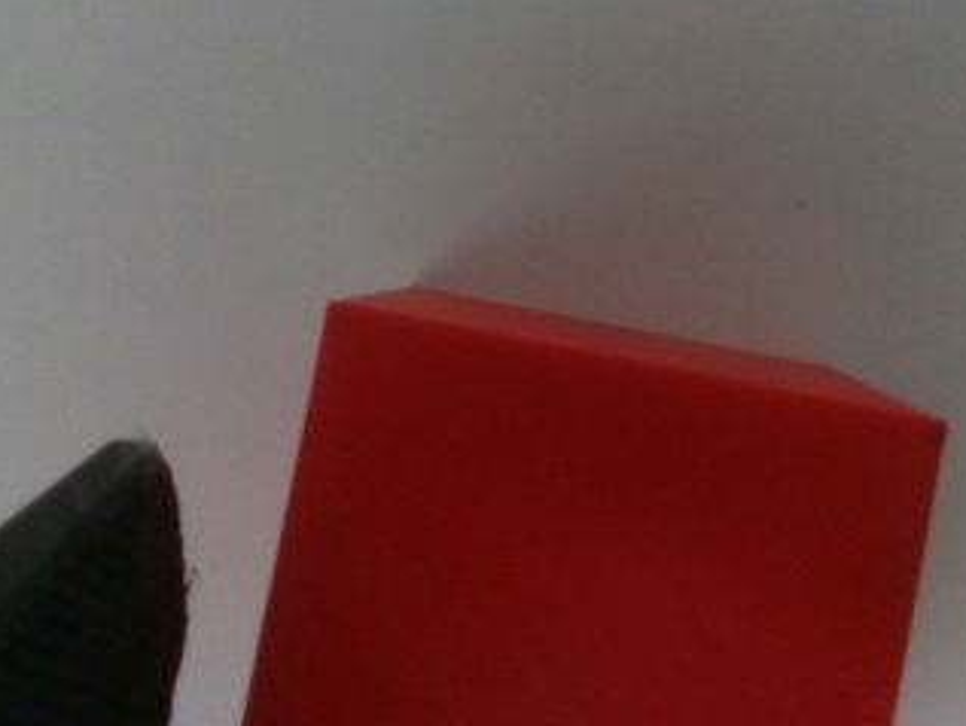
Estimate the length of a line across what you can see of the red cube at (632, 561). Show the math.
Actual size ~ 4.9 cm
Opposite edges: (292, 498), (912, 613)
Size in the image = sqrt((912 - 292)**2 + (613 - 498)**2) = 631 px
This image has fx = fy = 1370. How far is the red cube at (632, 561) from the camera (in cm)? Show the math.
Depth = focal length * actual size / size in the image = 1370 * 4.9 / 631 = 10.6 cm
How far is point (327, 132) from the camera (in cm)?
16.3
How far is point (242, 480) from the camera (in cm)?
15.9
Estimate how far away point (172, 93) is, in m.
0.164
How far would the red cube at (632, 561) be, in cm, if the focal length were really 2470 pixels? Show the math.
Depth = focal length * actual size / size in the image = 2470 * 4.9 / 631 = 19.2 cm
